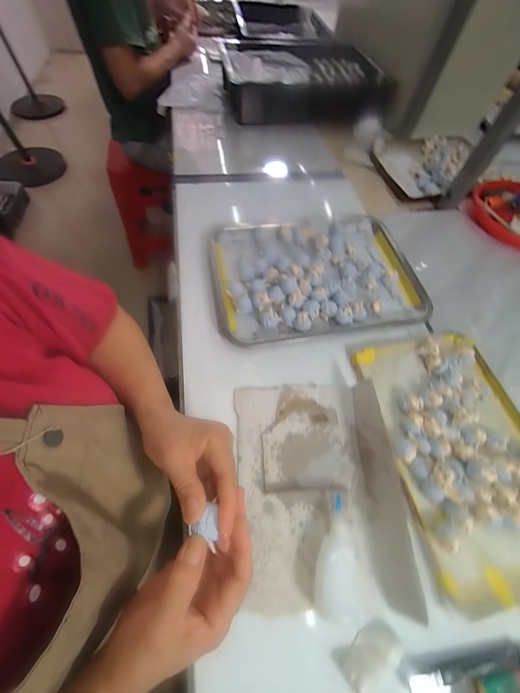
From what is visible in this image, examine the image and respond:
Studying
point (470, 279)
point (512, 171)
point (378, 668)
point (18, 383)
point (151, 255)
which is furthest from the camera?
point (151, 255)

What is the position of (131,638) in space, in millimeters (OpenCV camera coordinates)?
(-86, 195, 176)

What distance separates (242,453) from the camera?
326 mm

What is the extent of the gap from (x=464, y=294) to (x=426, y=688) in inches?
21.24

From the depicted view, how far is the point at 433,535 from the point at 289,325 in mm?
310

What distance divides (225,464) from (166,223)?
1.391m

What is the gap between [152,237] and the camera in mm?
1382

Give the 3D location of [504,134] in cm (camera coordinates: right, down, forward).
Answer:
(44.3, -38.3, 47.5)

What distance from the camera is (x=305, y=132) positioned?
2.645 feet

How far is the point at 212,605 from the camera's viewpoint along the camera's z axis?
19.3cm

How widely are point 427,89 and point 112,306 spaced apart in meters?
1.099

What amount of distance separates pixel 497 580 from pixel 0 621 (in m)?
0.427

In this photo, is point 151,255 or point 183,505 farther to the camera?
point 151,255

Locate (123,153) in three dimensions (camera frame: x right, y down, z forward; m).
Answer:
(-0.579, -0.819, 1.112)

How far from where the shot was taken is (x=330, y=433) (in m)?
0.344

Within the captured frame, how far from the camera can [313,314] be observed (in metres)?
0.419

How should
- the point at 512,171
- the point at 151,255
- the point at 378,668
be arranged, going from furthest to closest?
1. the point at 151,255
2. the point at 512,171
3. the point at 378,668

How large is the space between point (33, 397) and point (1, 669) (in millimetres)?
158

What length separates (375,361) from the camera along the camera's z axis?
1.313 ft

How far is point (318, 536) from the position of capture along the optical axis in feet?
0.963

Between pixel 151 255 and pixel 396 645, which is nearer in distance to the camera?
pixel 396 645

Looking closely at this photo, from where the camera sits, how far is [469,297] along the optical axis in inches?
19.57
